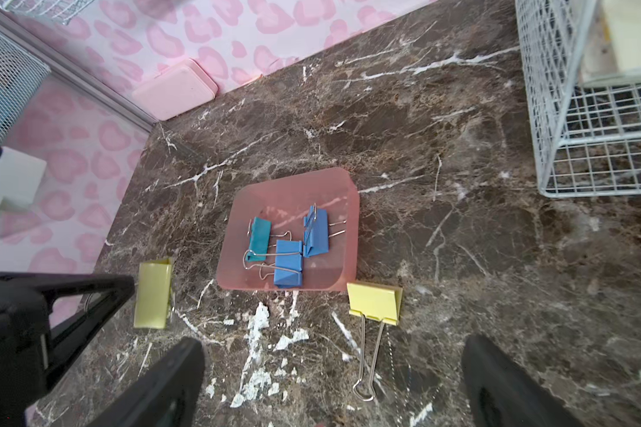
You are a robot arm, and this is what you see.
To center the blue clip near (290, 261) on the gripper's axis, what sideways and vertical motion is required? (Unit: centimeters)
Left by 4.8 centimeters / down by 14.2 centimeters.

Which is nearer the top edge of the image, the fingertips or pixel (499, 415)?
The fingertips.

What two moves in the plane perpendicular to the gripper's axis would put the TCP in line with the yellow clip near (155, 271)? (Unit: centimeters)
Left by 15.0 centimeters / down by 8.2 centimeters.

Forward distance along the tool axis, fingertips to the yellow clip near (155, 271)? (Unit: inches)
5.0 inches.

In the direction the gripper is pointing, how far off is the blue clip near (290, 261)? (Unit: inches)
8.4 inches.

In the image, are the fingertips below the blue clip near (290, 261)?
Yes.

